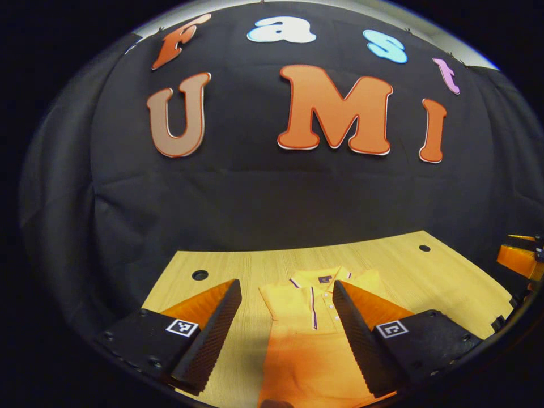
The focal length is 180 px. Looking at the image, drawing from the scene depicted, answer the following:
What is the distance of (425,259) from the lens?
16.85 inches

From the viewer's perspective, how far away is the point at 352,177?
0.54 metres

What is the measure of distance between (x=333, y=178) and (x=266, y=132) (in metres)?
0.26

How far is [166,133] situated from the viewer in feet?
1.50

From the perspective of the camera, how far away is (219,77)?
0.39 metres

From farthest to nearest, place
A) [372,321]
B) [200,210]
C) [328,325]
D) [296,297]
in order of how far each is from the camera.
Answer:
[200,210], [296,297], [328,325], [372,321]

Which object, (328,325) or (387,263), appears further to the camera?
(387,263)

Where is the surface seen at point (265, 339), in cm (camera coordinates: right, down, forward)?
(-2.2, 30.8, 26.7)

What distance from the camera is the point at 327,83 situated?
40.7 centimetres

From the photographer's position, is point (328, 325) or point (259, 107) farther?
point (259, 107)

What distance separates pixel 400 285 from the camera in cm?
35.4

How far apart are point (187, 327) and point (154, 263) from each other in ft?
2.44

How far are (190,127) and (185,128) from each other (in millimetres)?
18

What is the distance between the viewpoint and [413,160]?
0.50m

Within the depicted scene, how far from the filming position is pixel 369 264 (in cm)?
48.2

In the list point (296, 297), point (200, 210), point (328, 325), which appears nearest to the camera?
point (328, 325)

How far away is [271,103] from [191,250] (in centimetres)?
62.5

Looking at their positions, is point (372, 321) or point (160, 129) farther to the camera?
point (160, 129)

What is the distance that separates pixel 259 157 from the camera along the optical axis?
0.51 metres

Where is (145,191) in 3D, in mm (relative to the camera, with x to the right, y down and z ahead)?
(-444, -50, 524)

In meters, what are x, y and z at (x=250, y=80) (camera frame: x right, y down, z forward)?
(-0.072, -0.403, 0.407)

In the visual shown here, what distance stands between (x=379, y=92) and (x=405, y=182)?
386 millimetres

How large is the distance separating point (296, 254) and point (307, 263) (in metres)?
0.06
